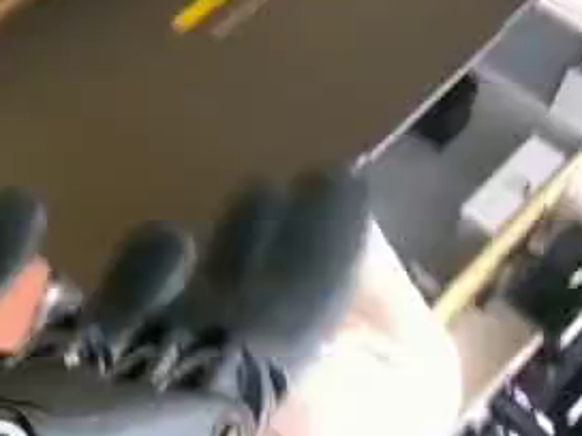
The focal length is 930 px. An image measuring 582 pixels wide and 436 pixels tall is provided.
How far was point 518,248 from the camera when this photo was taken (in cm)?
323.2

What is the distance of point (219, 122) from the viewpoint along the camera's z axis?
43.9 centimetres

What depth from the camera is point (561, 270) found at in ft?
10.560

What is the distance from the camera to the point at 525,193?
9.992ft

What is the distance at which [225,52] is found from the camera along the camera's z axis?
0.471 m

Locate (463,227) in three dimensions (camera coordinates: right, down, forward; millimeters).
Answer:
(542, 26, 3097)

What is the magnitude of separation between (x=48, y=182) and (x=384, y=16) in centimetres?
18.5

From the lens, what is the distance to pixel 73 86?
477mm

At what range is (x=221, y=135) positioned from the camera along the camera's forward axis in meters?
0.433

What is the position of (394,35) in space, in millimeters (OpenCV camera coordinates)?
(49, -89, 453)

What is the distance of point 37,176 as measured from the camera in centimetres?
43.7

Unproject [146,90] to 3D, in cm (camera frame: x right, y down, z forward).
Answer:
(-7.4, -6.5, 46.3)

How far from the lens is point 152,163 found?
1.408 feet
